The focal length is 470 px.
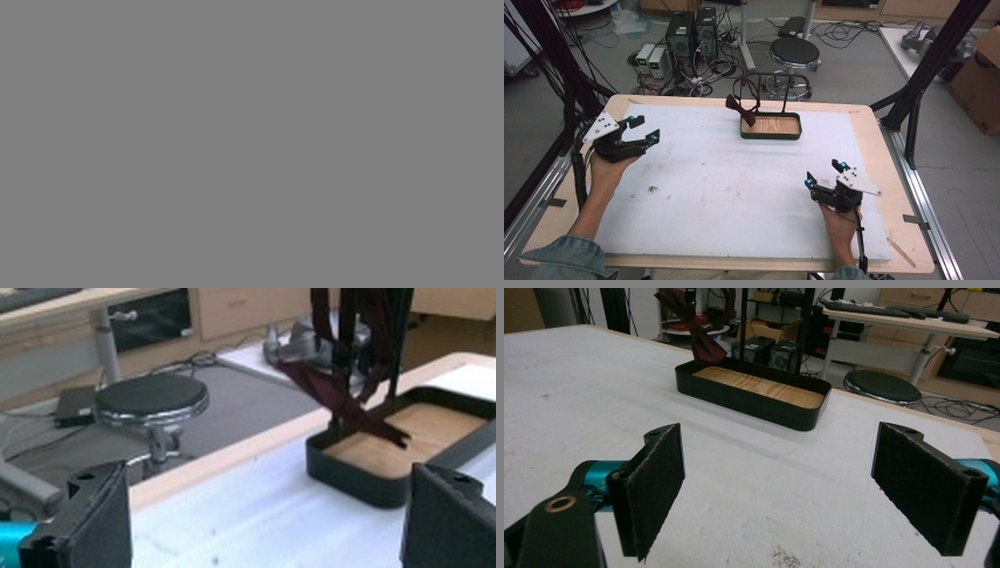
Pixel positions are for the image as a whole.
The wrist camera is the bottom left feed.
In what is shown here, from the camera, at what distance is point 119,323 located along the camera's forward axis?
8.695 feet

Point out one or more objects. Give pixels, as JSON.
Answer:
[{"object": "wooden floor", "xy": [412, 435]}, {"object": "dark red bow tie", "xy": [347, 394]}]

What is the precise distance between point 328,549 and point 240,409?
6.303ft

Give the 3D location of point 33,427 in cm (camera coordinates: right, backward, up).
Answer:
(-101.2, -216.1, 0.5)

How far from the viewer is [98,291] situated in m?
1.506

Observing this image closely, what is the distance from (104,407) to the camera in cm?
120.4

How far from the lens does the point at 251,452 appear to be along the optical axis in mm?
500

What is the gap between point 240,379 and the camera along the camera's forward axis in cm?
263.2

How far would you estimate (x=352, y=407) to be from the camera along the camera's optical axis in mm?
384

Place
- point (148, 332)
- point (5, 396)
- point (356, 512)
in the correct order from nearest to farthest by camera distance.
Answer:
point (356, 512) < point (5, 396) < point (148, 332)

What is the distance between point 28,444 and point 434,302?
183.3 centimetres

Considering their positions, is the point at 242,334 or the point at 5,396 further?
the point at 242,334

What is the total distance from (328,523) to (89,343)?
1.765 metres

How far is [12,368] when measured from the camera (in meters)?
1.676

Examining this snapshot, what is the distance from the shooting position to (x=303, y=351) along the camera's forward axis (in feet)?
8.415

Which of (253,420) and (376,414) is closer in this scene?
(376,414)

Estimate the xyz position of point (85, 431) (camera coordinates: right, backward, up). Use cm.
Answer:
(-73.5, -208.2, -1.5)

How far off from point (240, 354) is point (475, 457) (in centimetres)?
262.7
